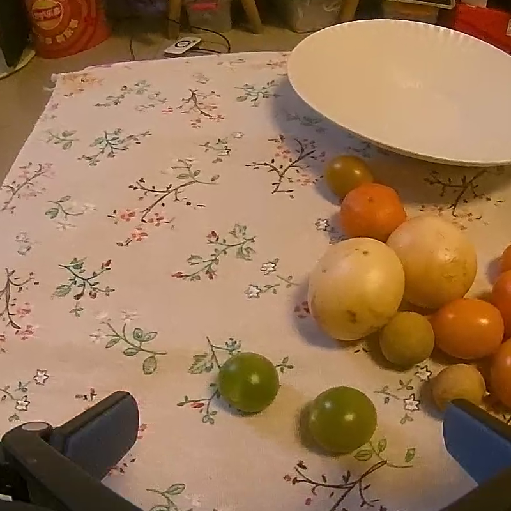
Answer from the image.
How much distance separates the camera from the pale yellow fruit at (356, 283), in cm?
~21.5 cm
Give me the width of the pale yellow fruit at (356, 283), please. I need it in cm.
~4.8 cm
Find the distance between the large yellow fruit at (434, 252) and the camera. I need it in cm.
~23.4 cm
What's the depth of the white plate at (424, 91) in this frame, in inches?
~14.5 in
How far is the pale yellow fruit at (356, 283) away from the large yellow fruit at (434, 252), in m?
~0.050 m
